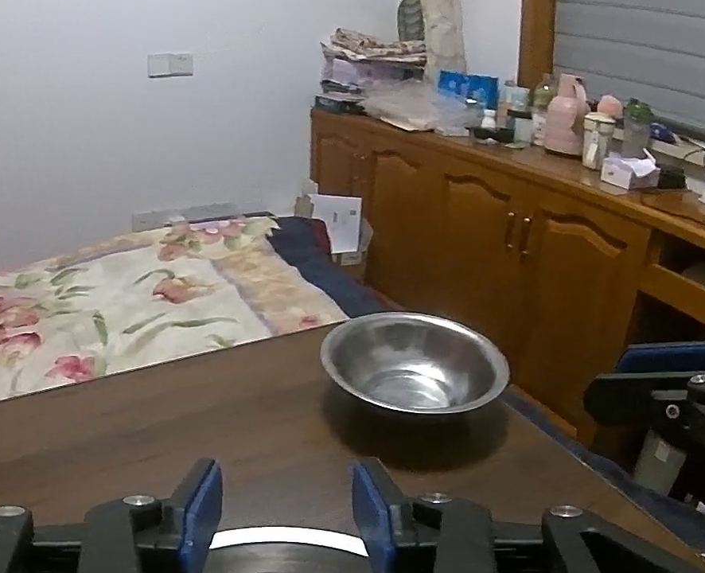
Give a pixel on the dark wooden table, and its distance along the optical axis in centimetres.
x=50, y=477, 32.1 cm
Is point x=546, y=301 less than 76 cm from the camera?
no
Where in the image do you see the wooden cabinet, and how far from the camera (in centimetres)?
x=512, y=228, 155.9 cm
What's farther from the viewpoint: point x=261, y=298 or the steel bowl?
point x=261, y=298
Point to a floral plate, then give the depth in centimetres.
not in frame
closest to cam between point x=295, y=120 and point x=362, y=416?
point x=362, y=416
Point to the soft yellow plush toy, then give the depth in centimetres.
not in the image
